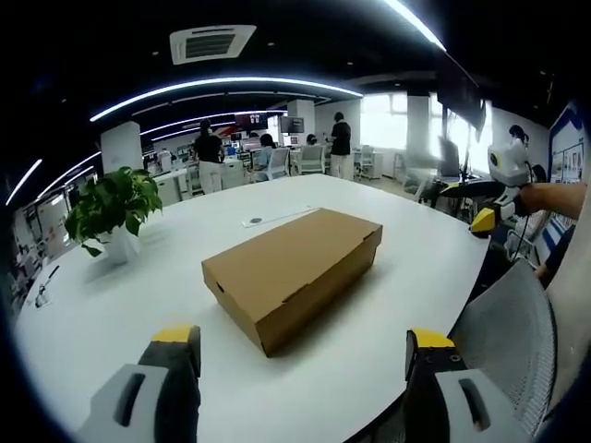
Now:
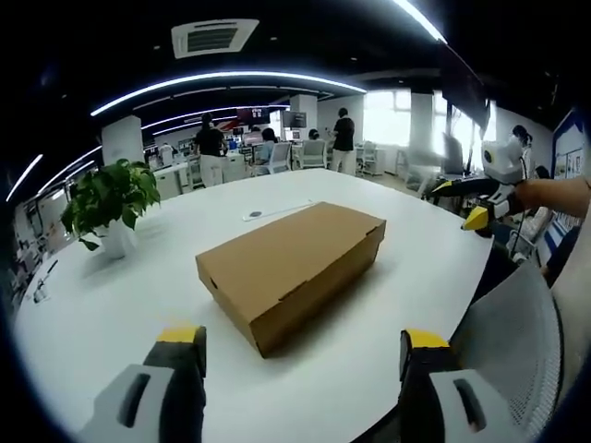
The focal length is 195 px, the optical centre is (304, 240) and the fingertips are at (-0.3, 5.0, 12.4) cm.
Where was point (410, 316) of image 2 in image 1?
[409, 316]
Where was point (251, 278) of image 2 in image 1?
[256, 282]
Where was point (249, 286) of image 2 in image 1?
[254, 289]
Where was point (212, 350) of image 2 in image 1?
[217, 350]
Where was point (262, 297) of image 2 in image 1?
[266, 299]
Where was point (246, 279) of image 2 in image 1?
[250, 282]
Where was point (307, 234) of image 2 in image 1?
[308, 240]
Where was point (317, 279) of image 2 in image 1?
[317, 282]
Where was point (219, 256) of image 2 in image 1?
[223, 261]
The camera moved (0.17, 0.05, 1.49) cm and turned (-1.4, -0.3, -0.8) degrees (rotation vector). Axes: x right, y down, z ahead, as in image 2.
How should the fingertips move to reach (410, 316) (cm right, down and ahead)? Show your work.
In image 1: (409, 316)
Lens distortion: too large to triangulate
Depth ≈ 26.6 cm
Right of the camera ≈ 17.2 cm
Down from the camera ≈ 12.3 cm
Offset = (right, down, depth) − fingertips = (17.2, 12.3, 26.6) − (-0.3, 5.0, 12.4) = (17.5, 7.3, 14.2) cm
Between the fingers? no
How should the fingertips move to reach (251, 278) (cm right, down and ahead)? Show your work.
In image 1: (256, 282)
Lens distortion: small
With the camera's turn undone = (256, 282) rotated by (1.4, 0.3, 0.8) degrees = (257, 276)
Shift in x = 257 − 251 = 6 px, too small to triangulate
Depth ≈ 22.1 cm
Right of the camera ≈ -6.2 cm
Down from the camera ≈ 4.5 cm
Offset = (right, down, depth) − fingertips = (-6.2, 4.5, 22.1) − (-0.3, 5.0, 12.4) = (-5.9, -0.5, 9.7) cm
Between the fingers? no
